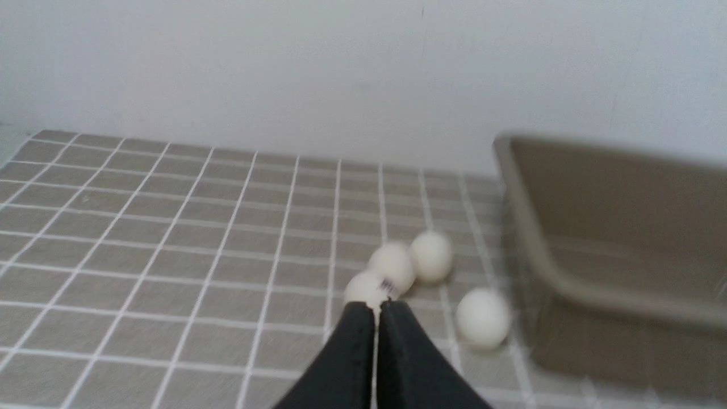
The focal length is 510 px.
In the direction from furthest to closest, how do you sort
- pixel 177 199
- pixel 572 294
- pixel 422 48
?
pixel 422 48 > pixel 177 199 > pixel 572 294

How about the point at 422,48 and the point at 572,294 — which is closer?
the point at 572,294

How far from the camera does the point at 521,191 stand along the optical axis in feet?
1.349

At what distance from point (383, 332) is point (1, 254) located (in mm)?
376

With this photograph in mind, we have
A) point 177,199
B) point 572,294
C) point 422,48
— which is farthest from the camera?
point 422,48

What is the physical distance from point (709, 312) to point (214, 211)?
1.252ft

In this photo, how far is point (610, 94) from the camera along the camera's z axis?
0.584m

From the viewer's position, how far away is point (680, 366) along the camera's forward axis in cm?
34.8

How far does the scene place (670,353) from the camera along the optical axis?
0.340 m

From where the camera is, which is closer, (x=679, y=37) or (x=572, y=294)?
(x=572, y=294)

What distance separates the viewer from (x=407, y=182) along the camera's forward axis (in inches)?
22.82

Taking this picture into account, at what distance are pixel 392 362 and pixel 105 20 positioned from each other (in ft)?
1.719

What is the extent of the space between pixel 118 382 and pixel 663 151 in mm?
626

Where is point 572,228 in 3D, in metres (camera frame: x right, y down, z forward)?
(0.211, 0.018, 0.526)

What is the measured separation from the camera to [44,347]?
1.014 feet

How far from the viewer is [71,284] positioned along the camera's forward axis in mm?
357

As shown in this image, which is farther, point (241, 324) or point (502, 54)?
point (502, 54)

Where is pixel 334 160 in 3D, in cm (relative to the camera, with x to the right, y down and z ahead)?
(-3.6, -5.9, 59.4)

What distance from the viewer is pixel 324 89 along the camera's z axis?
0.557m

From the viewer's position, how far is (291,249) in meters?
0.436

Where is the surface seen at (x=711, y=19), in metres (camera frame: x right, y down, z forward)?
(0.364, -0.202, 0.540)

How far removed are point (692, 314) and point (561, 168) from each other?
0.695 ft

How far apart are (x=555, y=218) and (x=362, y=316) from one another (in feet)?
1.503
